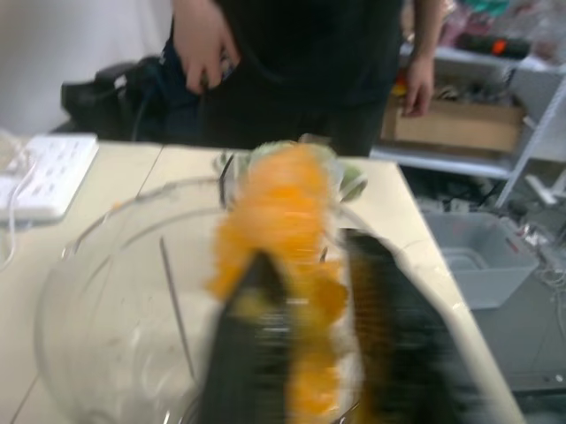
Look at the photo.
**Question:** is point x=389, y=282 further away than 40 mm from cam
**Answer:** Yep.

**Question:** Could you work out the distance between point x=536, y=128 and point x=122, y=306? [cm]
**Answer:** 145.4 cm.

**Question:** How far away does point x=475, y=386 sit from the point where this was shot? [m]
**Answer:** 0.059 m.

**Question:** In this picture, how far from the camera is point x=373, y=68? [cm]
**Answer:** 57.1 cm.

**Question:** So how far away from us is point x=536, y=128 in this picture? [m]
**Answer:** 1.232 m.

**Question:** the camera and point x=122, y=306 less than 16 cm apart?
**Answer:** Nope.

